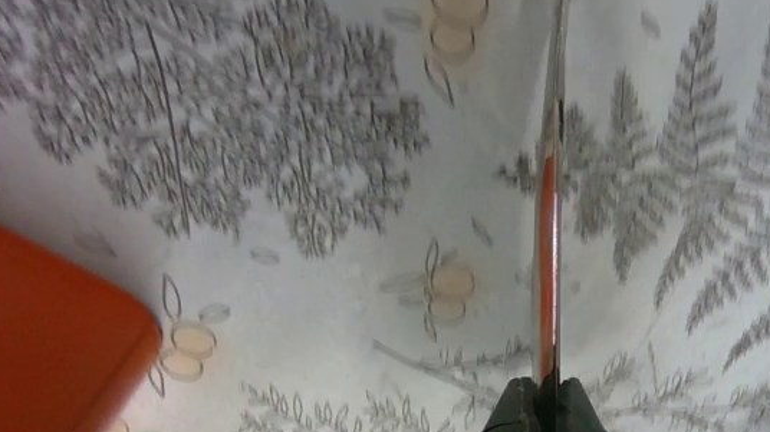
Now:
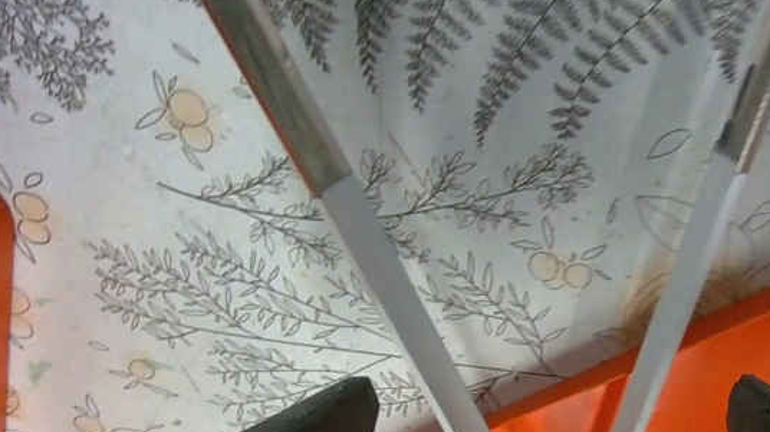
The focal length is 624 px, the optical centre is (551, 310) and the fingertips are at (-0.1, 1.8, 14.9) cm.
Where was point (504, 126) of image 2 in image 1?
[754, 356]
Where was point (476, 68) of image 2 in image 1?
[757, 307]
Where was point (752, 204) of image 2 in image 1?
out of view
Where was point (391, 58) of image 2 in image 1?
[689, 283]
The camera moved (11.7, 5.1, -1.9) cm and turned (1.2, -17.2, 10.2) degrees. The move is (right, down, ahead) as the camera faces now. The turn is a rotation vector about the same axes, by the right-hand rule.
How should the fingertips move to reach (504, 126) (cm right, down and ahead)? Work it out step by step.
Match in image 1: (754, 356)
Lens distortion: small
Without the rotation = (754, 356) rotated by (-1.2, 17.2, -10.2) degrees = (998, 316)
Parallax in x = 998 - 504 = 494 px
Pixels from centre = 998 - 551 = 447 px
Depth = (focal length * move right - pixels from centre * move ahead) / parallax = (624 * 11.7 - 447 * (-1.9)) / 494 = (7300.8 - (-849.3)) / 494 = 8150.1 / 494 = 16.5 cm
Right of the camera = (x - centre x) * depth / focal length = (504 - 551) * 16.5 / 624 = -1.2 cm
Down from the camera = (y - centre y) * depth / focal length = (126 - 310) * 16.5 / 624 = -4.9 cm
Offset = (right, down, depth) - fingertips = (-1.2, -4.9, 16.5) - (-0.1, 1.8, 14.9) = (-1.1, -6.7, 1.6) cm
Between the fingers? no
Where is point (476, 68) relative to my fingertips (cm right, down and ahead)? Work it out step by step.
Match in image 1: (757, 307)
Lens distortion: small
Without the rotation = (757, 307) rotated by (-1.2, 17.2, -10.2) degrees = (991, 260)
Parallax in x = 991 - 476 = 515 px
Pixels from centre = 991 - 551 = 440 px
Depth = (focal length * move right - pixels from centre * move ahead) / parallax = (624 * 11.7 - 440 * (-1.9)) / 515 = (7300.8 - (-836)) / 515 = 8136.8 / 515 = 15.8 cm
Right of the camera = (x - centre x) * depth / focal length = (476 - 551) * 15.8 / 624 = -1.9 cm
Down from the camera = (y - centre y) * depth / focal length = (68 - 310) * 15.8 / 624 = -6.1 cm
Offset = (right, down, depth) - fingertips = (-1.9, -6.1, 15.8) - (-0.1, 1.8, 14.9) = (-1.8, -7.9, 0.9) cm
Between the fingers? no
